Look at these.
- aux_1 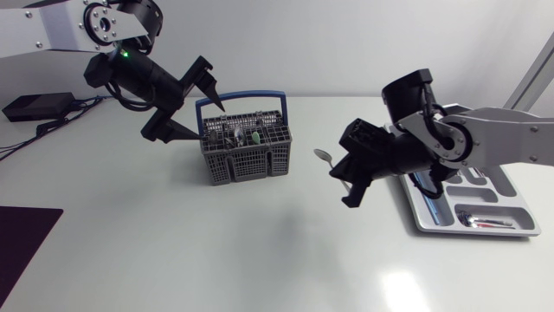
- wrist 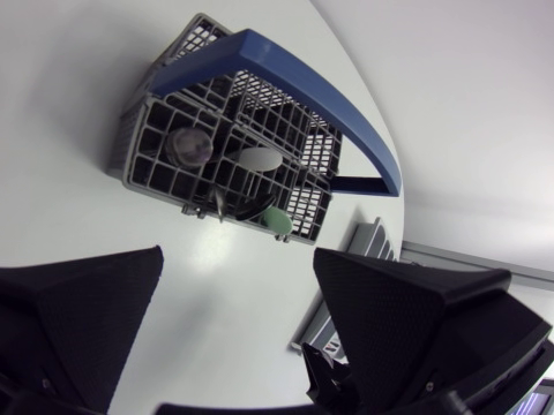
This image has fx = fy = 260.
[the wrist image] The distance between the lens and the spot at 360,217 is 63.1 centimeters.
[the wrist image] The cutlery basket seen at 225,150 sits 20.5 centimeters from the camera.
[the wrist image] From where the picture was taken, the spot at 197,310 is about 33.8 centimeters away.
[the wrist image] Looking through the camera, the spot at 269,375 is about 49.1 centimeters away.
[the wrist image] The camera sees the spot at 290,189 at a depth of 25.1 centimeters.
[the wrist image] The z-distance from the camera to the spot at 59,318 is 3.7 centimeters.
